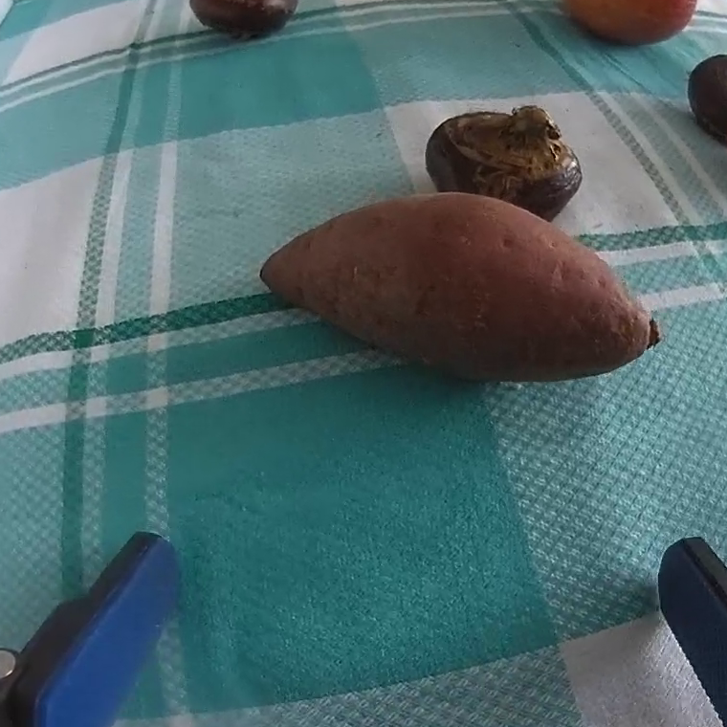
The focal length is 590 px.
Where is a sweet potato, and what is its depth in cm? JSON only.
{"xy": [467, 285], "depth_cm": 11.4}
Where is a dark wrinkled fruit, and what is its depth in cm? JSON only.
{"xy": [238, 4], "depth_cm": 20.6}
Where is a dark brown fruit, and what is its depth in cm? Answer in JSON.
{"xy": [498, 155], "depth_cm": 14.7}
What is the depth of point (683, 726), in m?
0.095
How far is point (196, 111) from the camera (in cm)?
19.4
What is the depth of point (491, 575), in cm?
11.3
